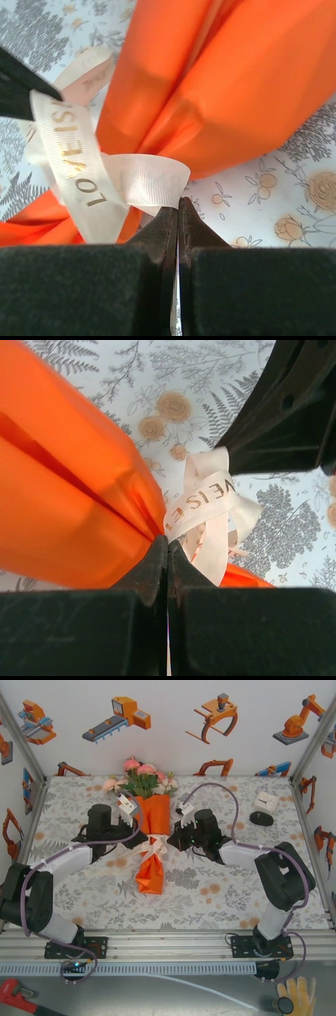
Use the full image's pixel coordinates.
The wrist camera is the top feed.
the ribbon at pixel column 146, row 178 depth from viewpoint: 12.8 cm
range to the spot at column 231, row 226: 21.3 cm
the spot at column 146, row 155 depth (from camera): 13.3 cm
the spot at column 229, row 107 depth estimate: 16.7 cm
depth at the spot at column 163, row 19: 17.5 cm
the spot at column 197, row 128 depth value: 17.3 cm
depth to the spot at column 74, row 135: 12.4 cm
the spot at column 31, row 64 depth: 34.4 cm
